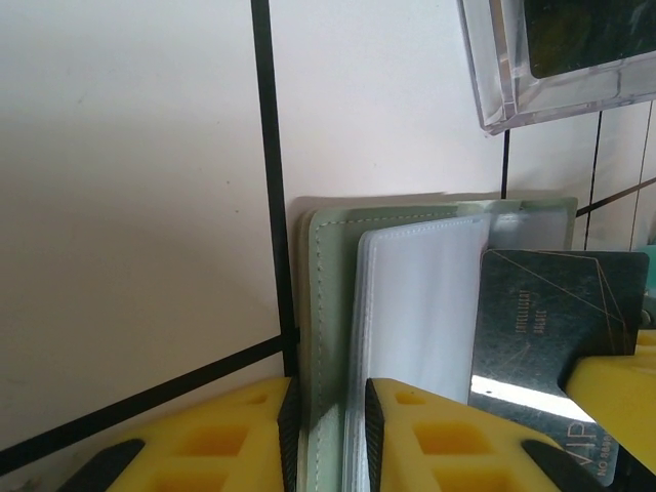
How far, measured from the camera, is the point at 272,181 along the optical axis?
3.25 inches

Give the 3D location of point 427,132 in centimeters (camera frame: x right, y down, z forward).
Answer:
(2.9, -3.2, 11.3)

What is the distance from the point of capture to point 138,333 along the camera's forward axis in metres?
0.070

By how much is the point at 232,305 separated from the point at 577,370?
11.8 cm

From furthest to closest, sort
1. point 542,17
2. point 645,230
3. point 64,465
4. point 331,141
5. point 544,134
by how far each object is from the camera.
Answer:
point 645,230 → point 544,134 → point 542,17 → point 331,141 → point 64,465

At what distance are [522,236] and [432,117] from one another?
0.220 feet

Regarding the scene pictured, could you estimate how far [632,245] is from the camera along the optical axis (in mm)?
295

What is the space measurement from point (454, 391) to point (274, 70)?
112mm

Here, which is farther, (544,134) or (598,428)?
(544,134)

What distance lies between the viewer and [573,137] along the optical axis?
186mm

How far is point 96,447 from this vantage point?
6.8 cm

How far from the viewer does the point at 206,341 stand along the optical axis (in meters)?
0.079

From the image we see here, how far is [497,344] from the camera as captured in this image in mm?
137

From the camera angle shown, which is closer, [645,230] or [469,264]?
[469,264]

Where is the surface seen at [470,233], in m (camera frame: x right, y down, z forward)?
(0.045, -0.005, 0.125)

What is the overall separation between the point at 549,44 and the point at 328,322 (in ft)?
0.378

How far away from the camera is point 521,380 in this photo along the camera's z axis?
0.139m
